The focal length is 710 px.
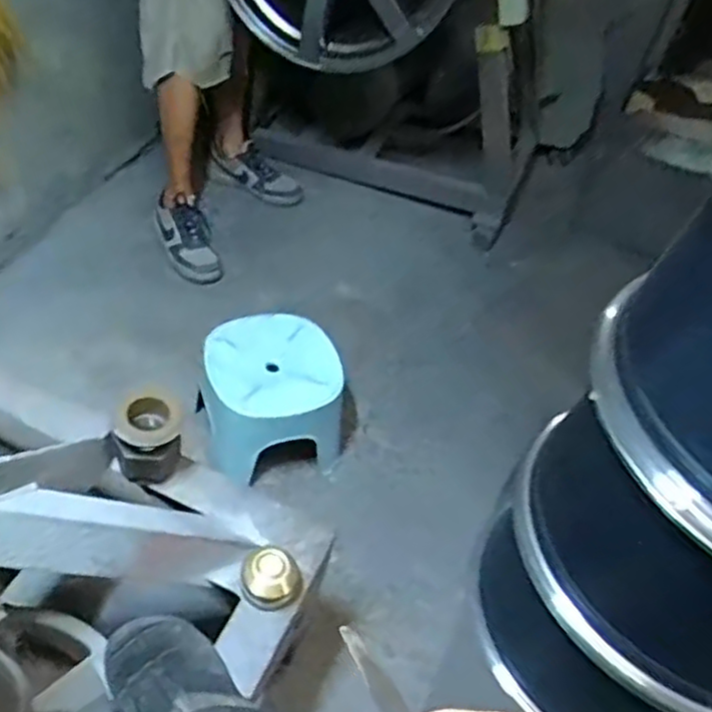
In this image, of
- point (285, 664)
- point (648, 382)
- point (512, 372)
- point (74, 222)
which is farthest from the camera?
point (512, 372)

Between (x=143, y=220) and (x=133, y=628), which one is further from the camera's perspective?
(x=143, y=220)

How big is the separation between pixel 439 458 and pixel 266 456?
1.003ft

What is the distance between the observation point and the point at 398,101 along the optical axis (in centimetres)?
180.0

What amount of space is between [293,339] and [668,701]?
0.712 metres

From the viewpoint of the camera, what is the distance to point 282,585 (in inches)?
29.73

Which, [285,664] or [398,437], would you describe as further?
[398,437]

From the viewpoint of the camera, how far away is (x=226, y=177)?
63.19 inches

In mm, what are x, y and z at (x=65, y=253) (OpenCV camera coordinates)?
(-586, -205, 1382)

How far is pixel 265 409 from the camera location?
106.2 centimetres

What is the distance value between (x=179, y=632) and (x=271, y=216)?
113.7cm

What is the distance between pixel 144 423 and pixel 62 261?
714mm

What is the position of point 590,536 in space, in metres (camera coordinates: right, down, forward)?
(0.291, 0.229, 0.917)

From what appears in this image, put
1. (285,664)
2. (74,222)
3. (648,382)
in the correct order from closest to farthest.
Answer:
(648,382), (285,664), (74,222)

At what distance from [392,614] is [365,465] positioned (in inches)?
10.61

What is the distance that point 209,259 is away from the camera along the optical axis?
57.32 inches

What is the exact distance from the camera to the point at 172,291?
1.441 meters

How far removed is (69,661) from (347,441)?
0.569 metres

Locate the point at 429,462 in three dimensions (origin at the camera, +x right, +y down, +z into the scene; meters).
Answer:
(0.124, 0.188, 1.252)

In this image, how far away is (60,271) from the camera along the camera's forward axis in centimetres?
138.0

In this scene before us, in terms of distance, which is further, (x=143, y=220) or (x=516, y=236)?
(x=516, y=236)

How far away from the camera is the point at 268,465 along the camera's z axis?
117.3 centimetres

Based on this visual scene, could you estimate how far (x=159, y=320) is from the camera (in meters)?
1.429
